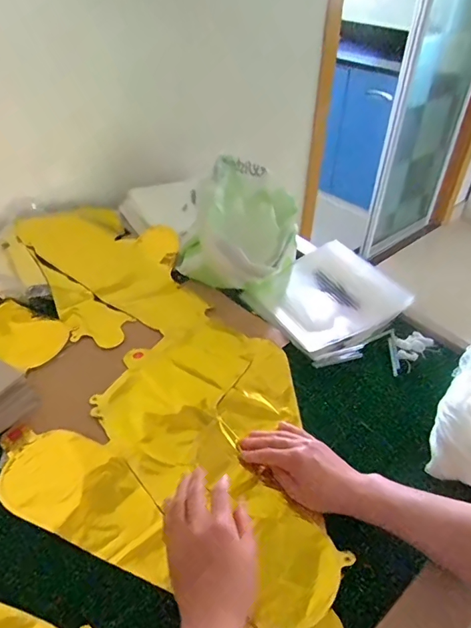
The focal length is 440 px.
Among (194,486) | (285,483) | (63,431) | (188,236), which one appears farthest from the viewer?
(188,236)

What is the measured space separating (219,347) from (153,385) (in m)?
0.13

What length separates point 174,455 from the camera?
53.4 centimetres

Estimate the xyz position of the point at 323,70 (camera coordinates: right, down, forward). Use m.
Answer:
(0.281, -0.781, 1.440)

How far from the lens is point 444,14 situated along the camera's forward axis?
6.009ft

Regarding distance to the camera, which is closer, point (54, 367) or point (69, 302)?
point (54, 367)

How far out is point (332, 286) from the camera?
79.3 centimetres

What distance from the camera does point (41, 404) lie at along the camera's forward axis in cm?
58.7

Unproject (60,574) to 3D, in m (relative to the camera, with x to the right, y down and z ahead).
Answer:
(-0.173, 0.258, 0.437)

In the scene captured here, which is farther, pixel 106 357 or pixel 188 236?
pixel 188 236

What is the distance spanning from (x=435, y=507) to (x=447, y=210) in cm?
226.4

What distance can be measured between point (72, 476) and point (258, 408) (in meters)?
0.24

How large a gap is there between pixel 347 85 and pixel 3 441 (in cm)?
224.9

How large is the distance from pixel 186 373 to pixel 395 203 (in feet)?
6.71

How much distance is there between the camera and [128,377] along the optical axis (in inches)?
24.25

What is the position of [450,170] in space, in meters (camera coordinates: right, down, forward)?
(1.069, -0.711, 2.200)

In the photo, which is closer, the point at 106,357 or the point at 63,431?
the point at 63,431

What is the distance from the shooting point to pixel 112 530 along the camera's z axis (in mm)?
472

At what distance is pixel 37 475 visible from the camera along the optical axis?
50.9 centimetres

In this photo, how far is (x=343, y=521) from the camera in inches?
18.43

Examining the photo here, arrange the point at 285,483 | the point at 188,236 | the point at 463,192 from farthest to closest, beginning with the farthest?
the point at 463,192, the point at 188,236, the point at 285,483

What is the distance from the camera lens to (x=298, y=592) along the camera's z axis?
423 mm

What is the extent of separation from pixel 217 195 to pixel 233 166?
10.1 cm
